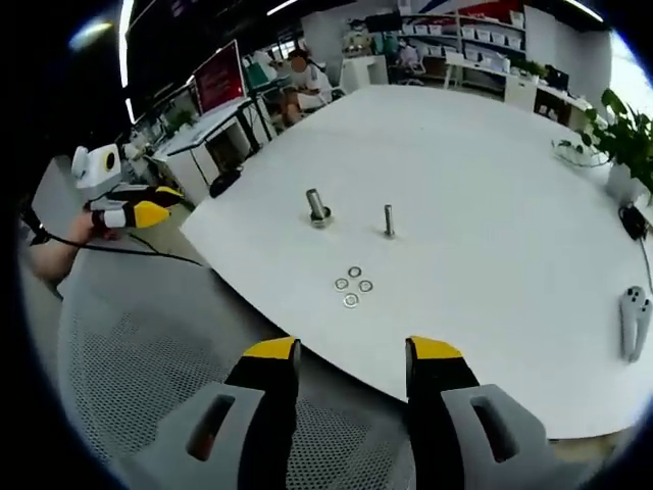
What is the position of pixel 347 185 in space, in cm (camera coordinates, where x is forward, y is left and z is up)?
(42.1, -0.7, 11.8)

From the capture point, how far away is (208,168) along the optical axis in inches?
66.51

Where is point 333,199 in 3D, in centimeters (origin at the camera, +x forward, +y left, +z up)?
(40.3, 2.0, 8.5)

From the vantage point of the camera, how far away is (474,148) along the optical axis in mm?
431

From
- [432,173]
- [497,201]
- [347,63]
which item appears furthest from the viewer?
[347,63]

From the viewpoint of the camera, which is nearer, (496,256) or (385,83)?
(496,256)

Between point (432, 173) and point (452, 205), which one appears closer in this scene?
point (452, 205)

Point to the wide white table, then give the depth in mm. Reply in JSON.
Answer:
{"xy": [479, 174], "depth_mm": 372}

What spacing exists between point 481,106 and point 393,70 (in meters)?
3.630

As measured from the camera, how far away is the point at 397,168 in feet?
1.389

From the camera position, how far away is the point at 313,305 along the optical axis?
28.0cm

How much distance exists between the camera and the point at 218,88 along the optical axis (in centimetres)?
54.8

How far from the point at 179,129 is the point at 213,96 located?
2477mm

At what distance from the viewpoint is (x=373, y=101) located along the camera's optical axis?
0.757 m

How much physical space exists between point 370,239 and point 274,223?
0.191 m

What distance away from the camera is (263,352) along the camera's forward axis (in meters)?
0.085

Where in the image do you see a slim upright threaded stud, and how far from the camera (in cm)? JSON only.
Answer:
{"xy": [389, 222], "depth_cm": 29.8}

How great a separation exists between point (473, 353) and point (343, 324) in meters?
0.167

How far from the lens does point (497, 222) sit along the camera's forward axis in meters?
0.294
